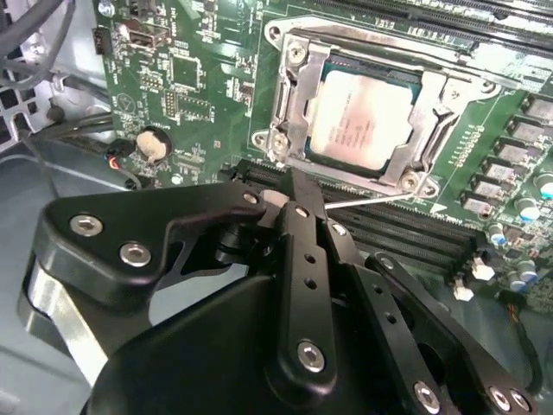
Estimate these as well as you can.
the green motherboard seen at 207,52 depth - 17.1 cm.
the cpu seen at 367,120 / the green motherboard seen at 207,52 distance - 8.7 cm.
the cpu seen at 367,120 depth value - 16.0 cm.
the thin metal socket lever seen at 367,200 range from camera - 19.2 cm.
the coin battery seen at 154,143 camera distance - 21.0 cm.
